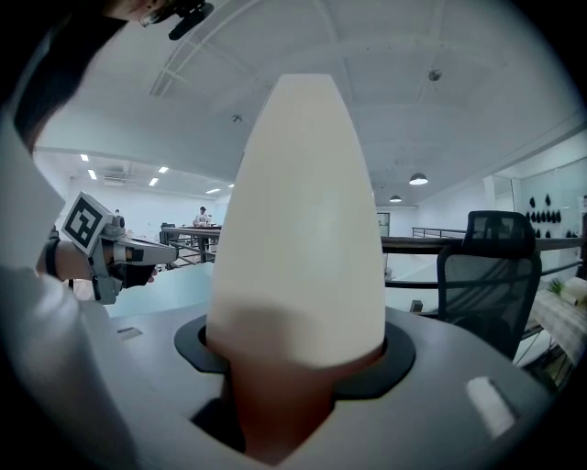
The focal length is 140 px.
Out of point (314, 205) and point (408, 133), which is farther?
point (408, 133)

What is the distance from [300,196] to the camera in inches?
2.41

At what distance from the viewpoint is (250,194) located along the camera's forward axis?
0.062 m

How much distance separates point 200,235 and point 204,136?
7.126 ft

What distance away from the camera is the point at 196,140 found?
2013mm

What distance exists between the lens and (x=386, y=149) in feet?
9.782

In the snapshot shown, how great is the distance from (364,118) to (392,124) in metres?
0.637

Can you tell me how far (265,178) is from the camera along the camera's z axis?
0.210ft

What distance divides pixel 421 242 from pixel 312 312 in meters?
0.718

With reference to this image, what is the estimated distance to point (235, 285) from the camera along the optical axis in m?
0.053

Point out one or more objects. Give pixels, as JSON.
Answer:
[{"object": "black office chair", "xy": [486, 266]}]

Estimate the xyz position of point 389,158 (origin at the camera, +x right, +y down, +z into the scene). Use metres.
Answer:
(2.764, -2.055, 3.276)

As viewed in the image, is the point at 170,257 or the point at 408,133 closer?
the point at 170,257

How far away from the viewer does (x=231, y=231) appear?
0.192 feet

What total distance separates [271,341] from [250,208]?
5.8cm

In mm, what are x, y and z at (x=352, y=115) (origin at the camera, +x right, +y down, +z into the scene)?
(1238, -2402, 2288)

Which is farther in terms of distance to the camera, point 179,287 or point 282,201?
point 179,287

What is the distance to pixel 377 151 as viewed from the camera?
3157 mm
